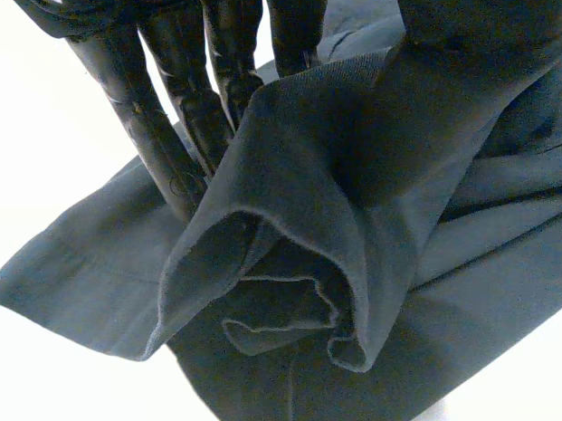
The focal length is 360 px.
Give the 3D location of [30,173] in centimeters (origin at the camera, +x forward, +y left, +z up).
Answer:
(64.4, 45.4, 6.7)

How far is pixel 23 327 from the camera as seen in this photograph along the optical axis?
11.06 inches

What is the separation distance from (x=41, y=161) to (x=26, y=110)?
93 millimetres

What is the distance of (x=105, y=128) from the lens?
678 mm

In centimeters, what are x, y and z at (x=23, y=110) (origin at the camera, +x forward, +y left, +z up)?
(61.3, 44.4, 17.3)

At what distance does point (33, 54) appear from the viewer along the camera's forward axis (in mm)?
589

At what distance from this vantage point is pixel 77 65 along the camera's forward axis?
622mm

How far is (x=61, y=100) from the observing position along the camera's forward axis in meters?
0.632

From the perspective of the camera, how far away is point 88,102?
25.68 inches

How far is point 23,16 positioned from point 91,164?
0.249 m

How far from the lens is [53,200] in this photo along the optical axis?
0.534 meters

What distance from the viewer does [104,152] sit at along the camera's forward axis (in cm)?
61.0

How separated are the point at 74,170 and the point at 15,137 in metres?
0.138

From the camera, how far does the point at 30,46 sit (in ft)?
1.916

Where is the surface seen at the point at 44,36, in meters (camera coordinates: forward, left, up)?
(0.587, 0.389, 0.286)

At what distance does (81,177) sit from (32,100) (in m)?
0.182
